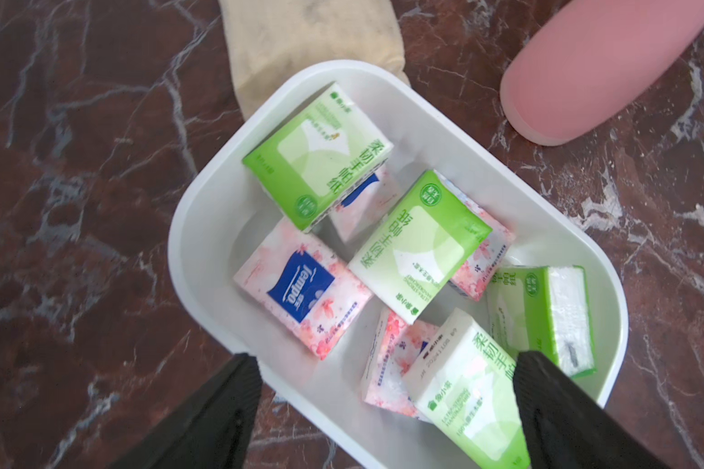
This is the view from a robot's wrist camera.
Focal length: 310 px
Question: Which way should the white storage box near (226, 215) slide to reach the farther side edge of the photo, right or left?
Answer: Right

Question: In this photo, which way should my eyes move to go from the green pack near (537, 297) to the green-and-white pack near (329, 148), right or left?
Answer: Left

Question: To make the green-and-white pack near (329, 148) bump the green pack near (537, 297) by a sideways shove, should the shove go leftward or rightward, as the camera sees it?
Answer: Rightward

Question: If the arm reached for the image centre instead of the white storage box near (226, 215), which way would it be off from the white storage box near (226, 215), left or right?
Answer: Right

